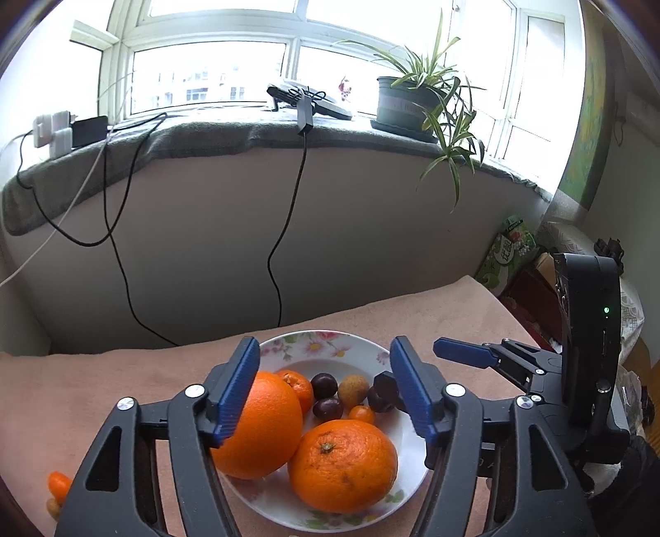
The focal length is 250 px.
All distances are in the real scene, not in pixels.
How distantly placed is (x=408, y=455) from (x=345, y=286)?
362 millimetres

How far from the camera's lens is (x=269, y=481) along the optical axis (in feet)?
0.442

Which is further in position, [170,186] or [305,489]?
[170,186]

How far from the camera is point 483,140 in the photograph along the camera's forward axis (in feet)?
4.635

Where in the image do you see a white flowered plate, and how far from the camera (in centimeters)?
(289, 343), 22.5 centimeters

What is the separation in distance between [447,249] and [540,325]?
17.26 inches

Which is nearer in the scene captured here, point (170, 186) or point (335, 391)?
point (335, 391)

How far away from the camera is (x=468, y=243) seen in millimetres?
612

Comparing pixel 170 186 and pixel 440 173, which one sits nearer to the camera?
pixel 170 186

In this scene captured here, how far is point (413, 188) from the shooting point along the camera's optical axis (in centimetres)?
41.8

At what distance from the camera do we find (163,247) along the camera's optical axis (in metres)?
0.292

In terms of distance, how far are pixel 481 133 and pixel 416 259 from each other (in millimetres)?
1587

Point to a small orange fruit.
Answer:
[58,483]

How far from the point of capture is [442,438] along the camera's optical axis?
61 mm

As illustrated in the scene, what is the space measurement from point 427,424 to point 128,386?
0.841ft

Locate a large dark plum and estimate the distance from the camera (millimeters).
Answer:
(382, 397), 146 millimeters

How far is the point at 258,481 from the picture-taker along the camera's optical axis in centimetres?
13.0

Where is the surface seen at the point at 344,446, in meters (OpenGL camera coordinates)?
(0.012, -0.104, -0.128)

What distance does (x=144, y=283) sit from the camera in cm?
30.5

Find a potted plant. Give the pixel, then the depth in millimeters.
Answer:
(408, 103), 368 millimeters

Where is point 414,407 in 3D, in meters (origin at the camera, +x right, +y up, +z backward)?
(0.033, -0.048, -0.079)

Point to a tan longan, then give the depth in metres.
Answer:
(353,388), 0.197 metres
